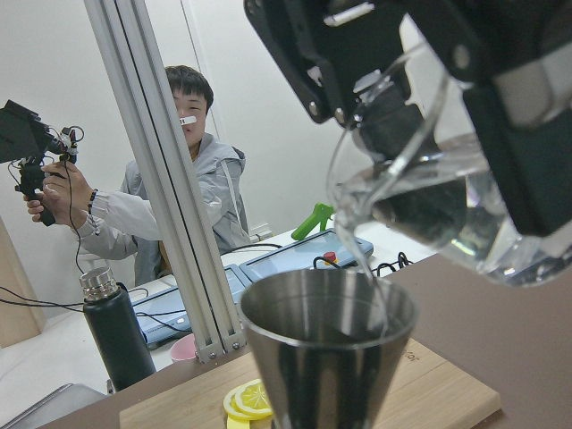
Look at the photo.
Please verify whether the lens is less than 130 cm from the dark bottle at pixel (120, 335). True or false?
true
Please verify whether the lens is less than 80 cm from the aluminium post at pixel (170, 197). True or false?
true
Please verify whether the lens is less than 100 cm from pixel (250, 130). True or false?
false
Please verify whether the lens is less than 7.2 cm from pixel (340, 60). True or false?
false
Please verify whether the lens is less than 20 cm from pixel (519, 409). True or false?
false
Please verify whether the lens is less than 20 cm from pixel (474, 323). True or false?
false
